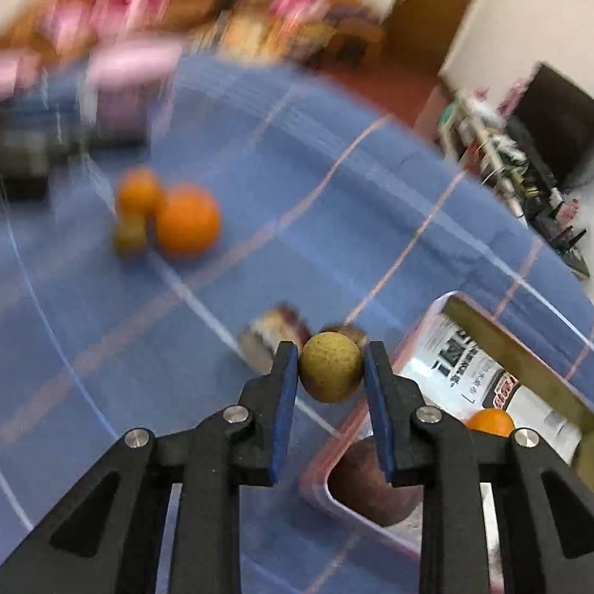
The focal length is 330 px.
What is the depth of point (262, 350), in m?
0.180
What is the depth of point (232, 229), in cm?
24.8
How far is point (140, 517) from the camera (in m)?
0.043
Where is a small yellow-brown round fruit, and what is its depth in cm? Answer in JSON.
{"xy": [331, 367], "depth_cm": 11.0}
